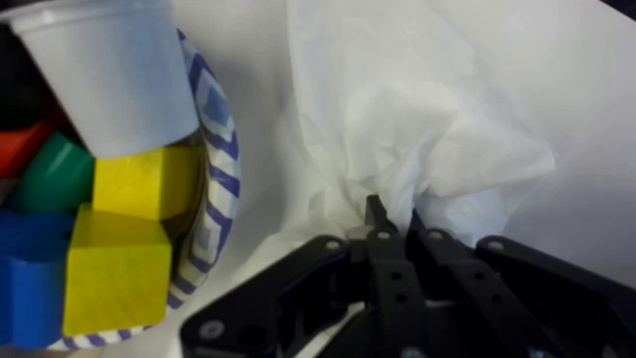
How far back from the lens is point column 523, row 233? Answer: Point column 523, row 233 sits about 17.2 cm away.
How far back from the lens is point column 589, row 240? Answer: Point column 589, row 240 sits about 17.1 cm away.
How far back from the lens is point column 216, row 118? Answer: Point column 216, row 118 sits about 13.3 cm away.
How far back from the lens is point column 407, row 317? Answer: Point column 407, row 317 sits about 8.1 cm away.
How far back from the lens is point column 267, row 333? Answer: Point column 267, row 333 sits about 8.6 cm away.
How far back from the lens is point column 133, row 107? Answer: Point column 133, row 107 sits about 11.0 cm away.
